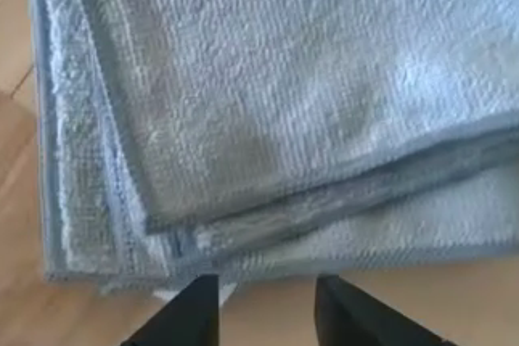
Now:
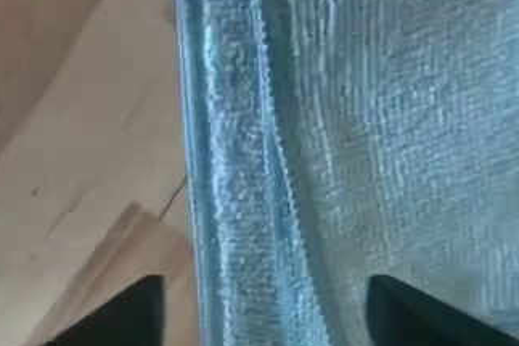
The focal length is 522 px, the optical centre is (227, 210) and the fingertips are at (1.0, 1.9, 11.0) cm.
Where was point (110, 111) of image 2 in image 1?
out of view
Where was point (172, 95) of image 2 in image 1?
out of view
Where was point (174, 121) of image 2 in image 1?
[24, 17]
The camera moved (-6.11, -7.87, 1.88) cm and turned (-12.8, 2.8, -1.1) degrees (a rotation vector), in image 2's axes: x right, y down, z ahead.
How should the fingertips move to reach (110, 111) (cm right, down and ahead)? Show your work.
Match in image 1: out of view, so can't triangulate
Depth by eye ≈ 12.9 cm
Right of the camera = (x - centre x) * depth / focal length = (110 - 227) * 12.9 / 522 = -2.9 cm
Down from the camera = (y - centre y) * depth / focal length = (111 - 210) * 12.9 / 522 = -2.4 cm
From the fingertips = (right, down, depth) - fingertips = (-2.9, -2.4, 12.9) - (1.0, 1.9, 11.0) = (-3.9, -4.3, 1.9) cm
Between the fingers? no
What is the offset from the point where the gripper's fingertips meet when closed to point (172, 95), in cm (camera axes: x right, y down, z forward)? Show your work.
Match in image 1: out of view, so can't triangulate
Depth by eye ≈ 13.1 cm
Right of the camera = (x - centre x) * depth / focal length = (172 - 227) * 13.1 / 522 = -1.4 cm
Down from the camera = (y - centre y) * depth / focal length = (95 - 210) * 13.1 / 522 = -2.9 cm
From the fingertips = (right, down, depth) - fingertips = (-1.4, -2.9, 13.1) - (1.0, 1.9, 11.0) = (-2.4, -4.8, 2.1) cm
Between the fingers? no
